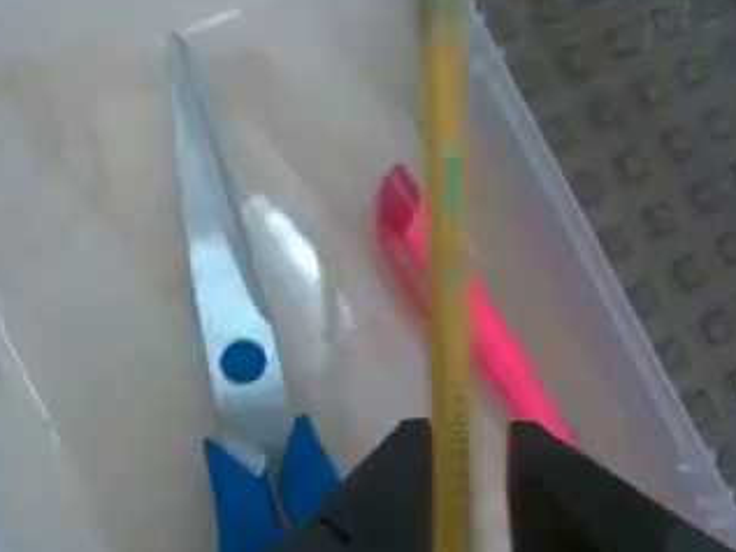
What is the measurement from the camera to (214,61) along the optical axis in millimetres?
186

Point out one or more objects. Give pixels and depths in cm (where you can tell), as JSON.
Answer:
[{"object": "yellow pencil", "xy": [444, 154]}, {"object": "pink pen", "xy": [509, 367], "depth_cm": 17.6}]

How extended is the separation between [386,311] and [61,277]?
0.07 metres

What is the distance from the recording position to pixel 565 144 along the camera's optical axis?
0.20 metres

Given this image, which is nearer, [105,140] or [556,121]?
[105,140]

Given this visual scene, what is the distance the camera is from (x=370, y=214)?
0.19m

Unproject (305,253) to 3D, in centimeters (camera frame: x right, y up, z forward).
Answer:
(-1.5, 0.5, 18.1)

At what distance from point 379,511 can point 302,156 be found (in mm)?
125

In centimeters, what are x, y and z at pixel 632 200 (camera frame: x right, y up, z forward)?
(7.3, 2.1, 20.6)

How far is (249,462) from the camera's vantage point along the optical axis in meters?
0.16

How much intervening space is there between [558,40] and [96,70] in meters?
0.12

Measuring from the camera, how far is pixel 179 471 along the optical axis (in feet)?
0.54

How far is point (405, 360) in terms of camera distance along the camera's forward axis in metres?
0.18

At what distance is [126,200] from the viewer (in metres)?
0.18

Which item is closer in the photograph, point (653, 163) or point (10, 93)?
point (10, 93)

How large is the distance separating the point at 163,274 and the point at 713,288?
0.480 ft

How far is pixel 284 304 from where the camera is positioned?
17.7 cm
